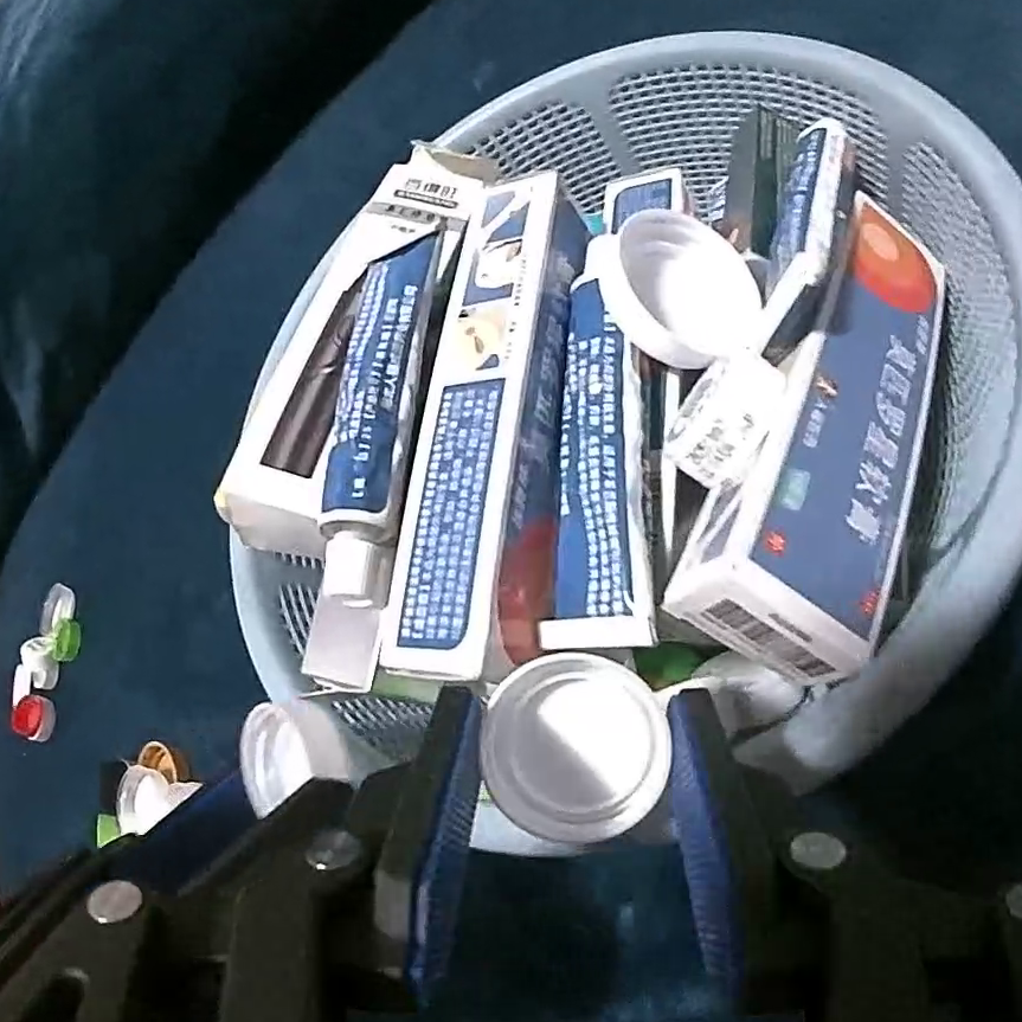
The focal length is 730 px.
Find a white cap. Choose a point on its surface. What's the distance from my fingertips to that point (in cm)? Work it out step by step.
Where the fingertips would meet: at (571, 741), depth ≈ 12.9 cm
White cap: at (578, 750), depth ≈ 12.1 cm
Ahead = object depth - fingertip depth = 12.1 - 12.9 = -0.8 cm
Right of the fingertips ≈ 0.1 cm
Down from the fingertips ≈ -0.1 cm
Distance = sqrt(ahead^2 + right^2 + down^2) = sqrt((-0.8)^2 + 0.1^2 + (-0.1)^2) = 0.8 cm
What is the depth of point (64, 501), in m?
0.49
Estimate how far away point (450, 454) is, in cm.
14.6
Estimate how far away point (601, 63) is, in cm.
21.1
